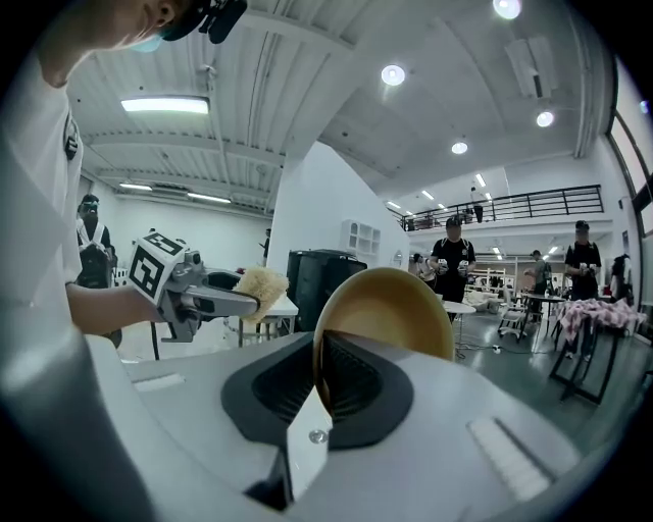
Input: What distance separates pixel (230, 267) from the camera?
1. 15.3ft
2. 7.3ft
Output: 1. 15.3ft
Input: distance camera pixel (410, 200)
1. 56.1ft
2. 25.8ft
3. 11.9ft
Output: 2. 25.8ft
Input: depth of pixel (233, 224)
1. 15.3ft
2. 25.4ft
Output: 1. 15.3ft
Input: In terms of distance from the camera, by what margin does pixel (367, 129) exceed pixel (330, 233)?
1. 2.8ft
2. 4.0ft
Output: 2. 4.0ft
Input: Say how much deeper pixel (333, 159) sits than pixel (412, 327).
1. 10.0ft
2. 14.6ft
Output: 1. 10.0ft
